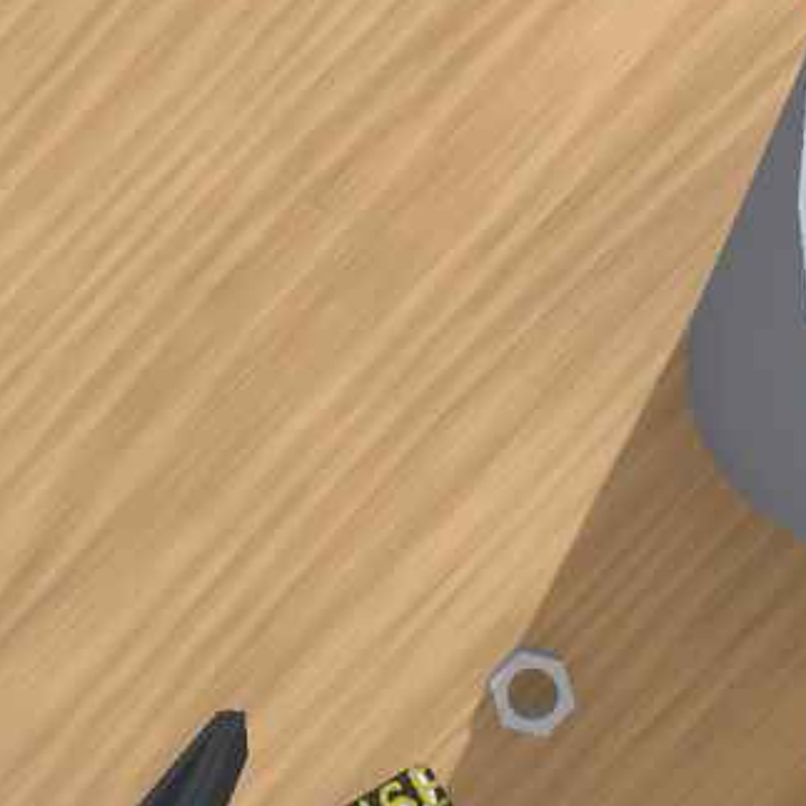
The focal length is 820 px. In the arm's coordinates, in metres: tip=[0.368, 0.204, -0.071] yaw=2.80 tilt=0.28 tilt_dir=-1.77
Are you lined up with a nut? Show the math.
Nut: pixel (545, 712)
Spot straight below the gripper: (522, 694)
Gap right in the picture ≈ 0.003 m
Gap up in the picture ≈ -0.001 m
Picture right, in the arm's axes = (cos(yaw), sin(yaw)) = (cos(2.80), sin(2.80)) = (-0.942, 0.335)
Picture up, in the arm's axes = (-sin(yaw), cos(yaw)) = (-0.335, -0.942)
Move = gap right * picture right + gap up * picture up = 0.003 * (-0.942, 0.335) + (-0.001) * (-0.335, -0.942) = (-0.002, 0.002) m
New position = tip + move = (0.368, 0.204) + (-0.002, 0.002) = (0.366, 0.206) m
Length of the move = sqrt((-0.002)^2 + 0.002^2) = 0.003 m
Lined up (within 0.02 m)? 0.003 < 0.02, so yes
